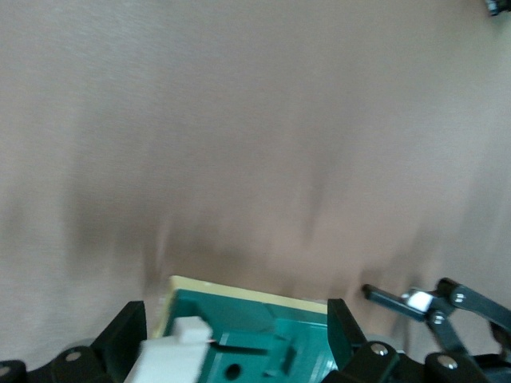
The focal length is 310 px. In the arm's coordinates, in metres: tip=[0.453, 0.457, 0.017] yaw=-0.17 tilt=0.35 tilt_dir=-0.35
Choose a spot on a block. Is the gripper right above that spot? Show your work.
Block: pixel (171, 361)
Where the gripper would land: (237, 305)
Offset right in the picture ≈ -0.036 m
Offset up in the picture ≈ 0.000 m
Picture right, in the arm's axes = (cos(yaw), sin(yaw)) = (cos(-0.17), sin(-0.17)) = (0.986, -0.169)
Picture up, in the arm's axes = (-sin(yaw), cos(yaw)) = (0.169, 0.986)
Move = offset right × picture right + offset up × picture up = -0.036 × (0.986, -0.169) + 0.000 × (0.169, 0.986) = (-0.035, 0.006) m
Target = tip + move = (0.453, 0.457) + (-0.035, 0.006) = (0.418, 0.463) m
Distance to move = √((-0.035)² + 0.006²) = 0.036 m
Lined up (within 0.02 m)? 0.036 ≥ 0.02, so no
